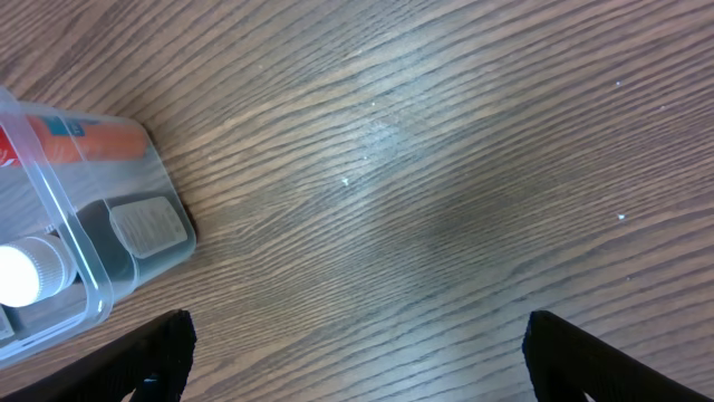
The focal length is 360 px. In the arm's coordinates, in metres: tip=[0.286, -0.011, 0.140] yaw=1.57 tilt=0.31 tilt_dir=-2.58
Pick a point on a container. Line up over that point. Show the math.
Container: pixel (83, 189)
Going straight down, the gripper lands at: (393, 215)
Offset right in the picture: about -0.162 m
Offset up in the picture: about 0.023 m
Picture right, in the arm's axes = (cos(yaw), sin(yaw)) = (cos(1.57), sin(1.57)) = (0.001, 1.000)
Picture up, in the arm's axes = (-sin(yaw), cos(yaw)) = (-1.000, 0.001)
Move = offset right * picture right + offset up * picture up = -0.162 * (0.001, 1.000) + 0.023 * (-1.000, 0.001) = (-0.023, -0.162) m
Target = tip + move = (0.286, -0.011) + (-0.023, -0.162) = (0.263, -0.173) m
Length of the move = sqrt((-0.023)^2 + (-0.162)^2) = 0.164 m
Lined up to begin with (within 0.02 m)? 0.164 >= 0.02, so no
